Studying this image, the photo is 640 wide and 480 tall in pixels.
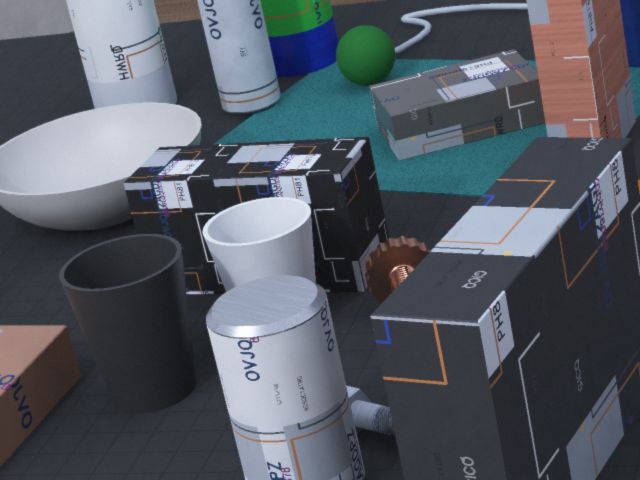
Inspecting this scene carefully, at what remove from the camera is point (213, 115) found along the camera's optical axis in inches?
64.27

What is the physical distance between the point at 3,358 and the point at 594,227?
16.20 inches

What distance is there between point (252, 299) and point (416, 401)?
0.136 meters

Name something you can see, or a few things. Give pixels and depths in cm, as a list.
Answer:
- cup (135, 318): 111.6 cm
- box (458, 104): 143.7 cm

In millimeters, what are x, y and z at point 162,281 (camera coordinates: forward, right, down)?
(1116, -96, 25)

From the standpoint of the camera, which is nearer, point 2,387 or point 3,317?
point 2,387

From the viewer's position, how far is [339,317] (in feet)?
4.006

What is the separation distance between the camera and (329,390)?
3.218 feet

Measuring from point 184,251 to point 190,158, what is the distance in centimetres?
6.6

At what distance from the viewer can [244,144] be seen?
1.295 metres

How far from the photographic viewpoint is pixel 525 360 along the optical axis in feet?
2.944

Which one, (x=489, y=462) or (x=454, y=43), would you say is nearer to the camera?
(x=489, y=462)

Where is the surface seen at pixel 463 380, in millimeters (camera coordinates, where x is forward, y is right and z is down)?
(869, 68, 67)

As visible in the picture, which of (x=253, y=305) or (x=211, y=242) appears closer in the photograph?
(x=253, y=305)

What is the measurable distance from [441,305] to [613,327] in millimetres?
164

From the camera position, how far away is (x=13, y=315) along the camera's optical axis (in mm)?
1327

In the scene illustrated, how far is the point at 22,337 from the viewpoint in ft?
3.921

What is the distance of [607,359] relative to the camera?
992mm
